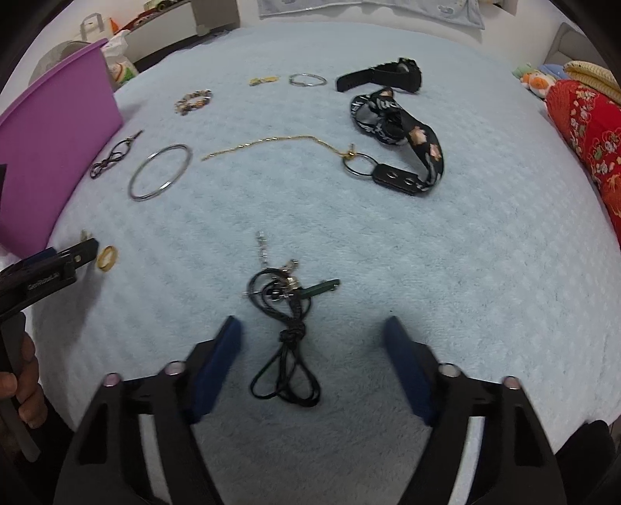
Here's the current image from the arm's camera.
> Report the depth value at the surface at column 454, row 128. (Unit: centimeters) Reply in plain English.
19.3 cm or so.
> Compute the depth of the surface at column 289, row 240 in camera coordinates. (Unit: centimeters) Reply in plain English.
Somewhere near 13.5 cm.
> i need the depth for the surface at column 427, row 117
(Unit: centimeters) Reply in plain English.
Maybe 20.1 cm.
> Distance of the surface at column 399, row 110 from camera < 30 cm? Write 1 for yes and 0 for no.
1
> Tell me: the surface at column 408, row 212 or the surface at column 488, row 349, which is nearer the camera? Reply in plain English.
The nearer one is the surface at column 488, row 349.
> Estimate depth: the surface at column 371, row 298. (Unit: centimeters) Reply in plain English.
About 11.8 cm from the camera.
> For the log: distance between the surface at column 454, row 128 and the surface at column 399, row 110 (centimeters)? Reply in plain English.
Roughly 10.5 cm in a straight line.
